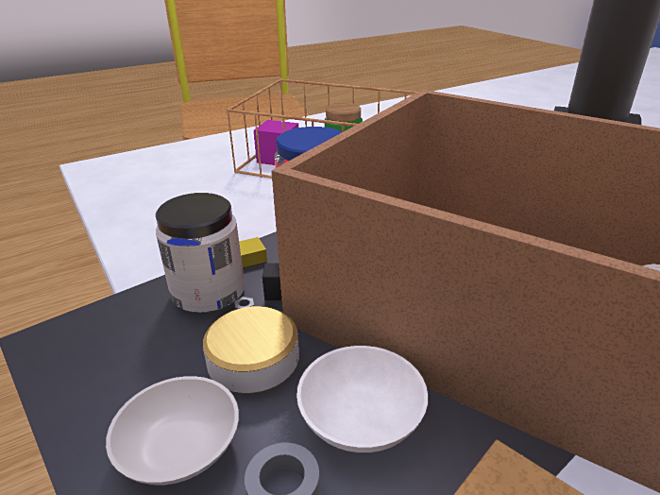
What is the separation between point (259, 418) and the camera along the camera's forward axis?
42.8 cm

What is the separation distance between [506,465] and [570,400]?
0.082 meters

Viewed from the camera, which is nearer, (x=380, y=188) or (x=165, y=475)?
(x=165, y=475)

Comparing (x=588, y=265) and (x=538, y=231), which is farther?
(x=538, y=231)

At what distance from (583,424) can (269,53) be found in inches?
73.03

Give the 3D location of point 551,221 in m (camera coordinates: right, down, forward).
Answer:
(0.271, -0.032, 0.617)

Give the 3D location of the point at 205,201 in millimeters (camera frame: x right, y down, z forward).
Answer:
(-128, -47, 529)

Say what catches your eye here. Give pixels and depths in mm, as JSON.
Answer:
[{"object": "block", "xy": [252, 251], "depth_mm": 613}, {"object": "bowl", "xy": [362, 398], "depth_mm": 439}, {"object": "jar", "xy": [200, 251], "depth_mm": 500}, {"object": "can", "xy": [251, 349], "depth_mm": 447}]

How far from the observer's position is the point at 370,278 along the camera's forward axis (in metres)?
0.430

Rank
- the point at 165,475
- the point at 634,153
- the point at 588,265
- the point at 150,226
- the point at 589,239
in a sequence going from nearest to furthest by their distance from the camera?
the point at 588,265 → the point at 165,475 → the point at 634,153 → the point at 589,239 → the point at 150,226

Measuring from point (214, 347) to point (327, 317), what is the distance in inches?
4.18

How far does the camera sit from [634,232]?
568mm

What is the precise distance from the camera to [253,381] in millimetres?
438

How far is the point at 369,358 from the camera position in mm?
452

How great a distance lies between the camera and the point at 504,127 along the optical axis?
59.8cm

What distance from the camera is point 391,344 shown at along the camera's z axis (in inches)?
17.82

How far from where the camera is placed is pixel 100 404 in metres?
0.444

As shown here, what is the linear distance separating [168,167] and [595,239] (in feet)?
2.165
